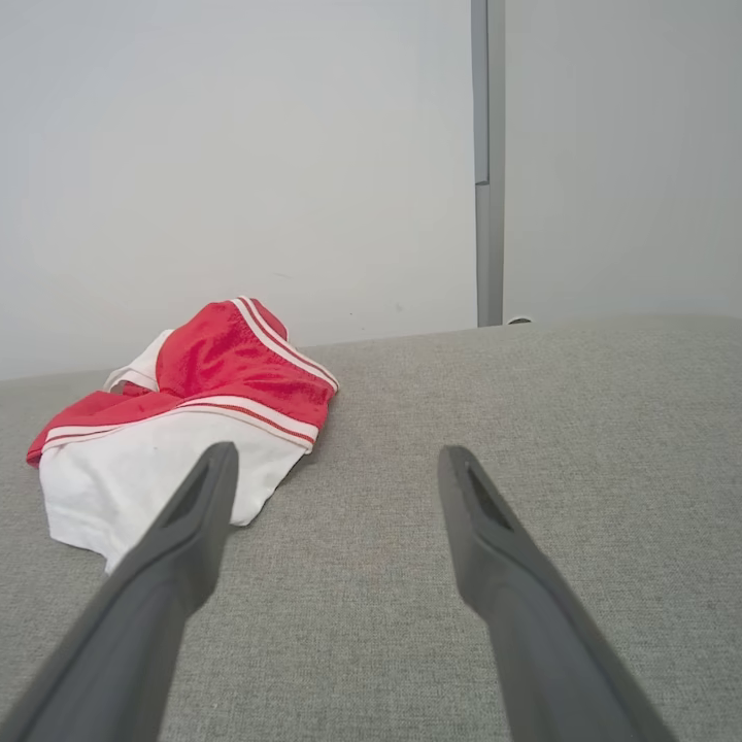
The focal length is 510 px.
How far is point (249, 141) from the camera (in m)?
0.583
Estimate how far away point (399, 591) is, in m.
0.226
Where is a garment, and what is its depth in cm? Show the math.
Position in the image: (189, 423)
Opposite edges: (58, 541), (302, 353)
Span in the image = sqrt((302 - 58)^2 + (541 - 353)^2) = 308 px
Actual span ≈ 18.5 cm
Depth = focal length * actual span / span in the image = 510 * 18.5 / 308 = 30.6 cm
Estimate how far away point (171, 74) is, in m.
0.556
